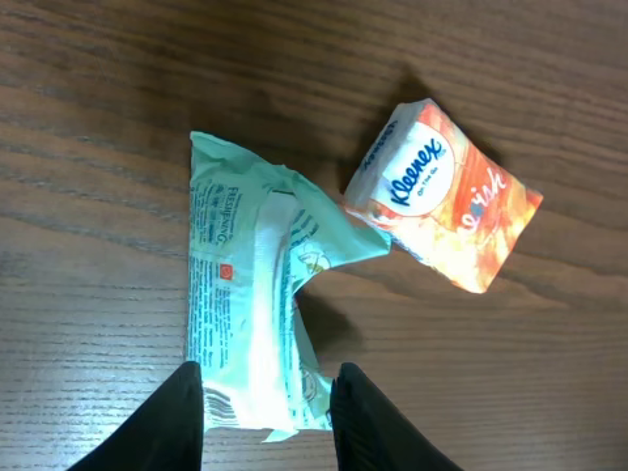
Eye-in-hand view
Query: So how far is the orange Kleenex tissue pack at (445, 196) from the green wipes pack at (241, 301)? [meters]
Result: 0.090
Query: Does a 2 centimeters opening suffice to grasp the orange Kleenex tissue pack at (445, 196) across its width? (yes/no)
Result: no
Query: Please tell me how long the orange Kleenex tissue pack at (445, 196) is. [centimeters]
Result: 7.3
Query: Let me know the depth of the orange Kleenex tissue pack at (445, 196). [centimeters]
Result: 16.5
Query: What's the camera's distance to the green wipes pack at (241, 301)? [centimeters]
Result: 14.0
